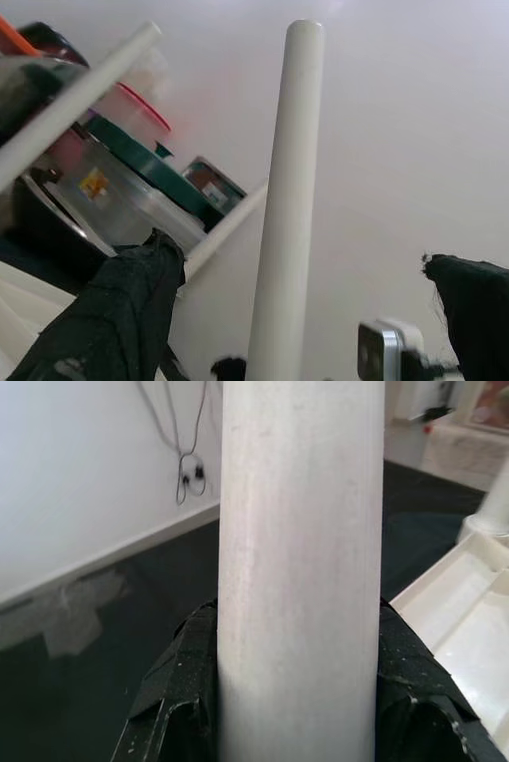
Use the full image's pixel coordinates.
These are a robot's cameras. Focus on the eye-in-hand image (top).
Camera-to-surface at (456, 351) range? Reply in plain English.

From the lens, the surface at (456, 351) is about 0.086 metres away.

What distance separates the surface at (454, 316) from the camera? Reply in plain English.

From the look of it, the surface at (454, 316) is 0.088 metres from the camera.

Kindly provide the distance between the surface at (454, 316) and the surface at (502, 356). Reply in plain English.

The Euclidean distance from the surface at (454, 316) to the surface at (502, 356) measures 0.017 metres.

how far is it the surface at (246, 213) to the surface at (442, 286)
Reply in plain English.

Measured point to point, the surface at (246, 213) and the surface at (442, 286) are 0.619 metres apart.

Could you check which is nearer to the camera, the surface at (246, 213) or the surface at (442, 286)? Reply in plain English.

In this photo, of the surface at (246, 213) and the surface at (442, 286), the one closer to the camera is the surface at (442, 286).

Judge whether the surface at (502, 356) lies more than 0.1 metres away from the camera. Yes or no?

No.

